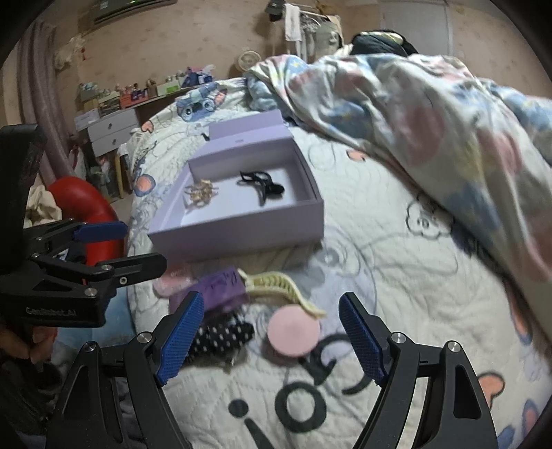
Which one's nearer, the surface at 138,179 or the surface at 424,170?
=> the surface at 424,170
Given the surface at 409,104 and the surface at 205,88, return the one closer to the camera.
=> the surface at 409,104
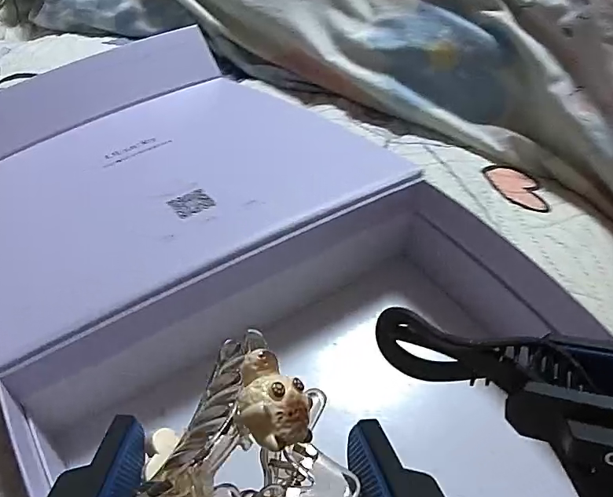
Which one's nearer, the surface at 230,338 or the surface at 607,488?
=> the surface at 607,488
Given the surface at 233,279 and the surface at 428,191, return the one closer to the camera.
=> the surface at 233,279
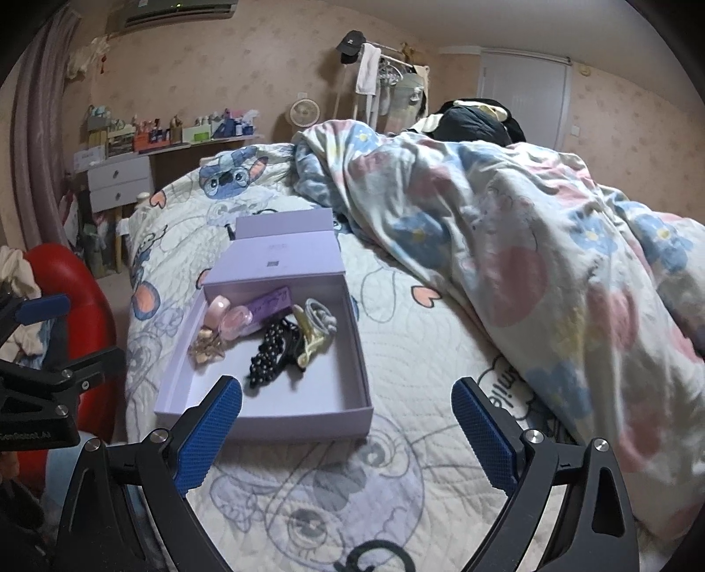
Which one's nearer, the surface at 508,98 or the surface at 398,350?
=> the surface at 398,350
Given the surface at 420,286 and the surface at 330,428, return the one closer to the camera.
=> the surface at 330,428
